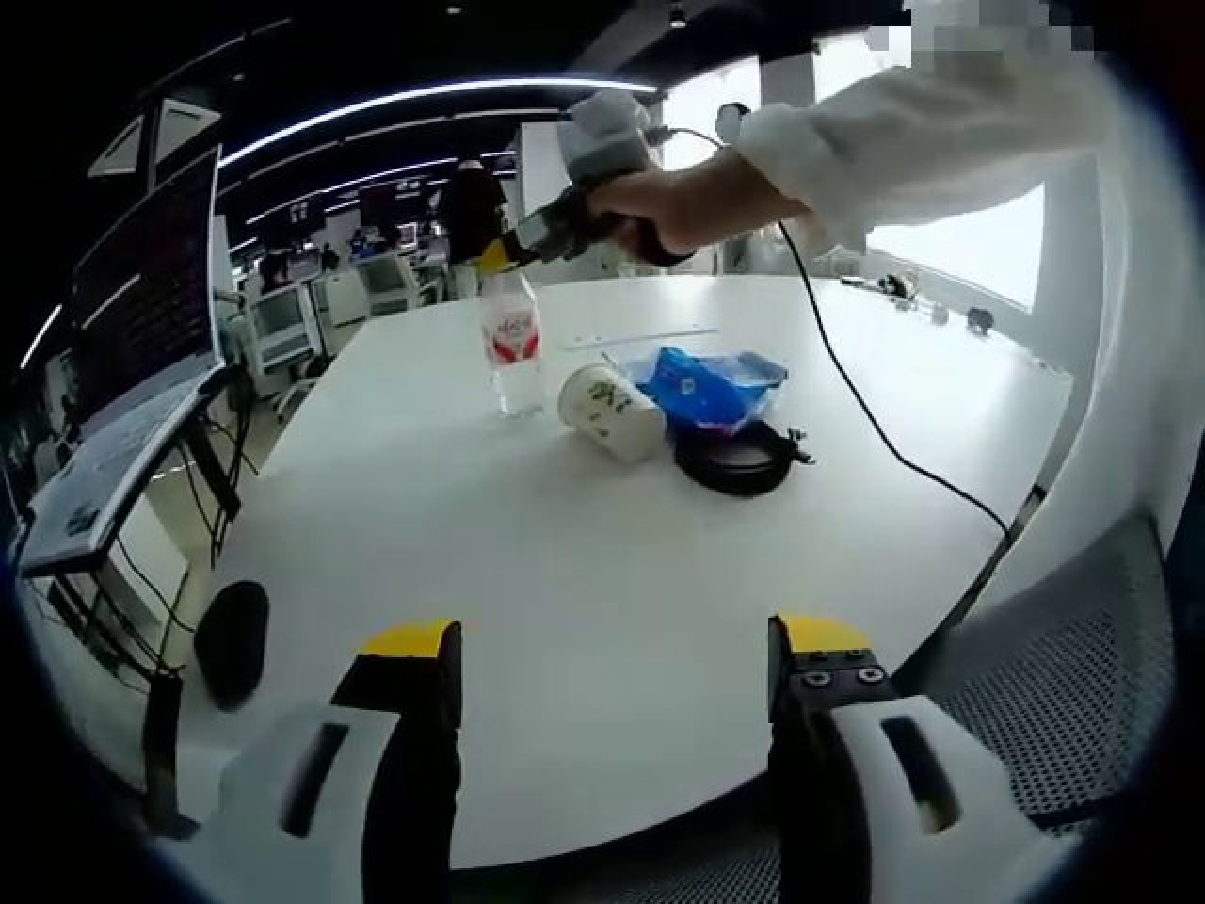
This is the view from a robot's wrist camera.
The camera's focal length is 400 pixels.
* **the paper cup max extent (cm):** 10.5
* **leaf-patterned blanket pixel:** No leaf-patterned blanket in this image
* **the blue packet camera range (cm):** 38.2
